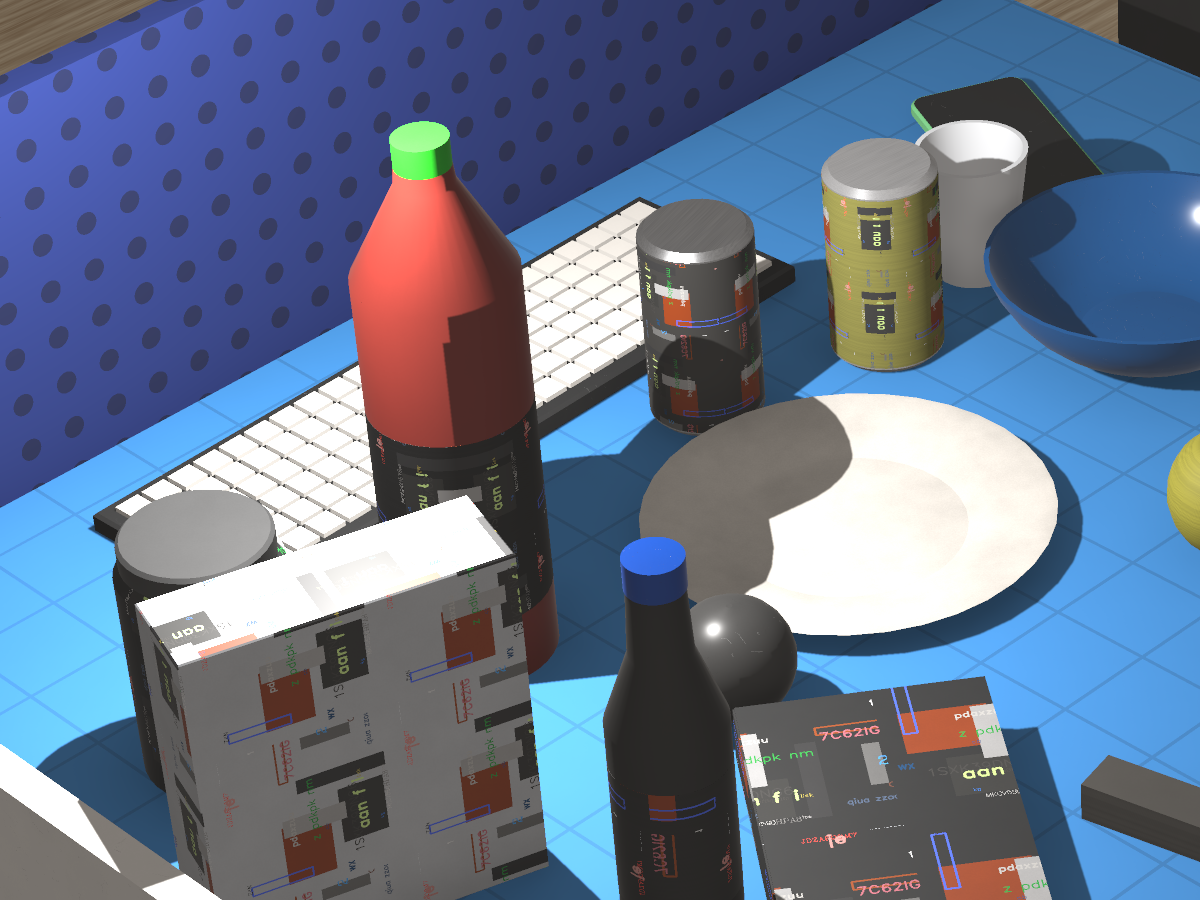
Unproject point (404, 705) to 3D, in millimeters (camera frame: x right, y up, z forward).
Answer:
(-93, -122, 2092)

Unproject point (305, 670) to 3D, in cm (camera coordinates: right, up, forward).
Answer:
(-13.8, -10.3, 205.5)

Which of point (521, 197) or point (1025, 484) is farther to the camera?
point (521, 197)

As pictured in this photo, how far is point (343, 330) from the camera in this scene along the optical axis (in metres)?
2.610

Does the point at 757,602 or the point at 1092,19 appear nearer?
the point at 757,602

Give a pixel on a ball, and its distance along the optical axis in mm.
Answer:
(745, 648), 2226 mm

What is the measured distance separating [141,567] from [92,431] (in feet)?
1.168

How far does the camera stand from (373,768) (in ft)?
6.899

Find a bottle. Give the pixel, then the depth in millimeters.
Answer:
[669,744], 2025 millimeters

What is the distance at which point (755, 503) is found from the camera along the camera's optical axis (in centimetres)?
242.2

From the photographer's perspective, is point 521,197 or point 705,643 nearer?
point 705,643

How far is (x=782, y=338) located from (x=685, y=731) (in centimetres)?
57.9

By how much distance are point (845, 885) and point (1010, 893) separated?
0.079 meters

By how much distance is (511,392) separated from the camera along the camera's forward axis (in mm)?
2222

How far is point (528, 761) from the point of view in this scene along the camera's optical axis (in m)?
2.143

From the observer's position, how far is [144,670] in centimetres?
220.3

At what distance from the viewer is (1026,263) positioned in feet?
8.392

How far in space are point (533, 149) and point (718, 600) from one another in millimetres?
517

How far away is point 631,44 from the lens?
8.877ft
